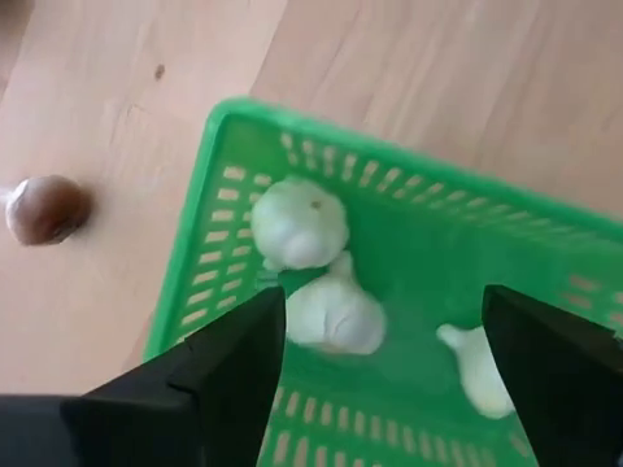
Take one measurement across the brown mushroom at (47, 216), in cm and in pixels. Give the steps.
Real size ≈ 2.6 cm
Edge pixels: (37, 178), (55, 243)
Size in pixels = √((55 − 37)² + (243 − 178)²) = 67 px
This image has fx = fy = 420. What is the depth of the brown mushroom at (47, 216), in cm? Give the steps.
Depth = focal length × real size / size in pixels = 420 × 2.6 / 67 = 16.3 cm
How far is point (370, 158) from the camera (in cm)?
12.0
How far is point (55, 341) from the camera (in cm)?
18.4
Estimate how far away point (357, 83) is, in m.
0.172
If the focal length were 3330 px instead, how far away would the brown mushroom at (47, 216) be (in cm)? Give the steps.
Depth = focal length × real size / size in pixels = 3330 × 2.6 / 67 = 129.2 cm
